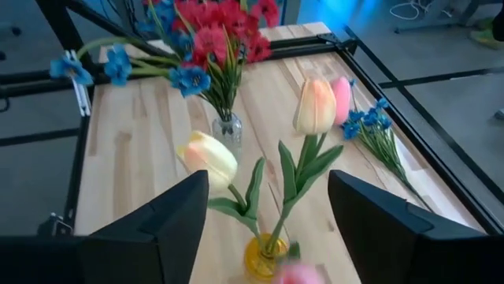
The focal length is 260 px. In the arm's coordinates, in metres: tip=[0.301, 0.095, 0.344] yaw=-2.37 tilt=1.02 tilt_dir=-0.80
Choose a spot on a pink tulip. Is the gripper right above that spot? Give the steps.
Pink tulip: pixel (340, 85)
Going straight down, the gripper lands: below the picture
Gap right in the picture ≈ 0.074 m
Gap up in the picture ≈ 0.133 m
Picture right, in the arm's axes = (cos(yaw), sin(yaw)) = (cos(-2.37), sin(-2.37)) = (-0.717, -0.697)
Picture up, in the arm's axes = (-sin(yaw), cos(yaw)) = (0.697, -0.717)
Move = gap right × picture right + gap up × picture up = 0.074 × (-0.717, -0.697) + 0.133 × (0.697, -0.717) = (0.040, -0.147) m
Target = tip + move = (0.301, 0.095) + (0.040, -0.147) = (0.341, -0.052) m
Length of the move = √(0.040² + (-0.147)²) = 0.152 m
Lined up (within 0.02 m)? 0.152 ≥ 0.02, so no
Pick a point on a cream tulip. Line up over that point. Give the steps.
Cream tulip: pixel (316, 111)
Going straight down, the gripper lands: below the picture
Gap right in the picture ≈ 0.041 m
Gap up in the picture ≈ 0.087 m
Picture right, in the arm's axes = (cos(yaw), sin(yaw)) = (cos(-2.37), sin(-2.37)) = (-0.717, -0.697)
Picture up, in the arm's axes = (-sin(yaw), cos(yaw)) = (0.697, -0.717)
Move = gap right × picture right + gap up × picture up = 0.041 × (-0.717, -0.697) + 0.087 × (0.697, -0.717) = (0.031, -0.091) m
Target = tip + move = (0.301, 0.095) + (0.031, -0.091) = (0.332, 0.004) m
Length of the move = √(0.031² + (-0.091)²) = 0.096 m
Lined up to begin with (within 0.02 m)? 0.096 ≥ 0.02, so no
